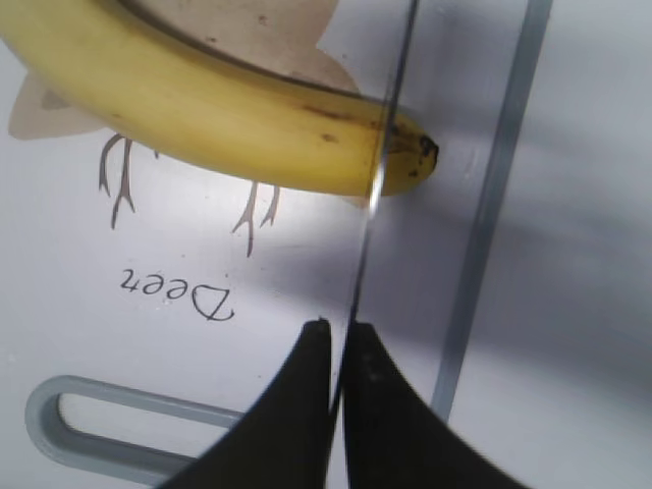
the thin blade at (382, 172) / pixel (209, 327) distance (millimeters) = 96
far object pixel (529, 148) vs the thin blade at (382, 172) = pixel (529, 148)
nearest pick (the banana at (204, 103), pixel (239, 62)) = banana at (204, 103)
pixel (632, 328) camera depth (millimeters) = 192
